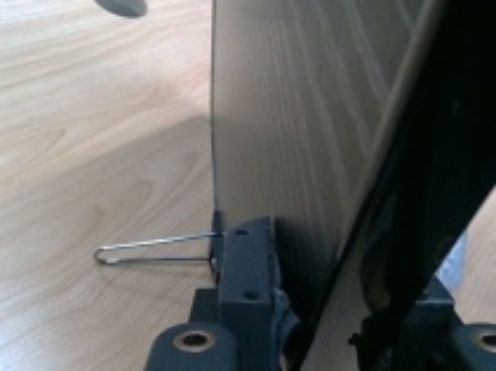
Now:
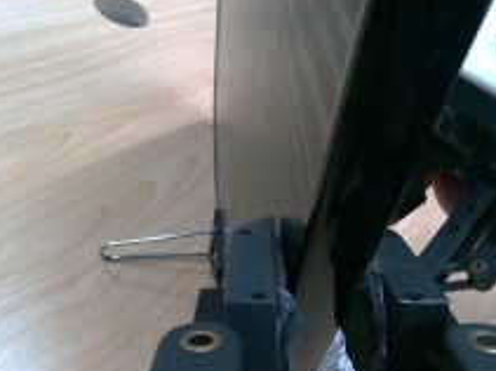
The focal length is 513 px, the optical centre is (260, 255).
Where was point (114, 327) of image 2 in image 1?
[108, 335]
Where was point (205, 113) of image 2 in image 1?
[203, 108]
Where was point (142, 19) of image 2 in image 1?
[140, 10]
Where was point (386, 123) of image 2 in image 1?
moved
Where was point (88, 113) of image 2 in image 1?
[83, 109]
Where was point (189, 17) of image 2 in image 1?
[189, 7]
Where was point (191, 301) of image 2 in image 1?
[188, 304]
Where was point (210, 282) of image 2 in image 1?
[208, 286]
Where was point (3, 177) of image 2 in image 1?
out of view
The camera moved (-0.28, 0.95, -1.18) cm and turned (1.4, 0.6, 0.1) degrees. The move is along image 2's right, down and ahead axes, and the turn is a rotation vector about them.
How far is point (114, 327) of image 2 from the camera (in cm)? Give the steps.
Match in image 1: (108, 335)
Lens distortion: small
Without the rotation = (108, 335) rotated by (-1.4, -0.6, -0.1) degrees = (102, 348)
Parallax in y = 348 - 327 = 21 px
Pixels from centre = 348 - 255 = 93 px
Depth = (focal length * move down - pixels from centre * move ahead) / parallax = (513 * 0.95 - 93 * (-1.18)) / 21 = (487.35 - (-109.74)) / 21 = 597.09 / 21 = 28.4 cm
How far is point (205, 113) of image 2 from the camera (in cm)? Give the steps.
Match in image 1: (203, 108)
Lens distortion: small
Without the rotation = (203, 108) rotated by (-1.4, -0.6, -0.1) degrees = (198, 121)
Parallax in y = 121 - 113 = 8 px, too small to triangulate
Estimated depth: about 42.4 cm
